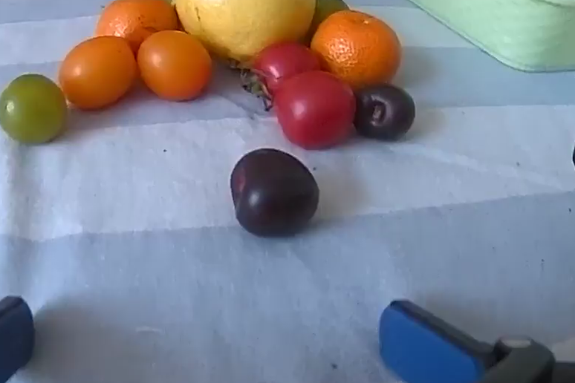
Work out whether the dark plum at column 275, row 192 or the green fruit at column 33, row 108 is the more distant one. I think the green fruit.
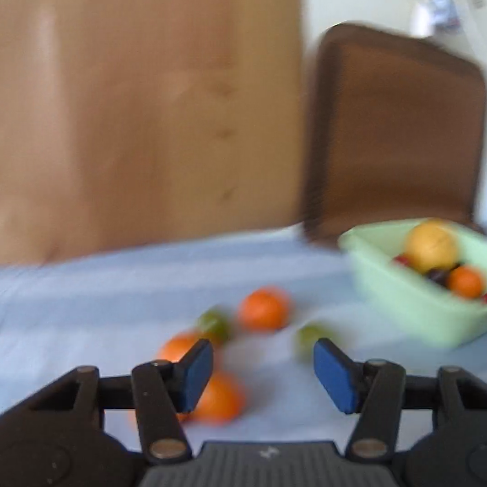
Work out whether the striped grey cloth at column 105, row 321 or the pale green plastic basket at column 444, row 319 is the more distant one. I think the striped grey cloth.
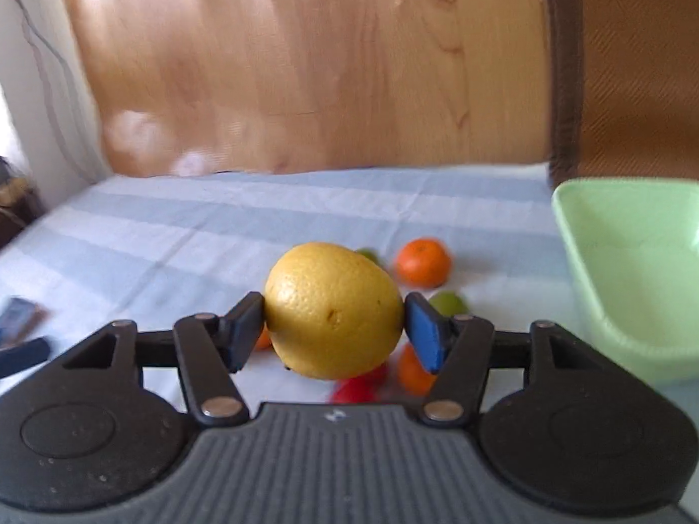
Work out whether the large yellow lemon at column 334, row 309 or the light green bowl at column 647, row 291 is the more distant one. I think the light green bowl.
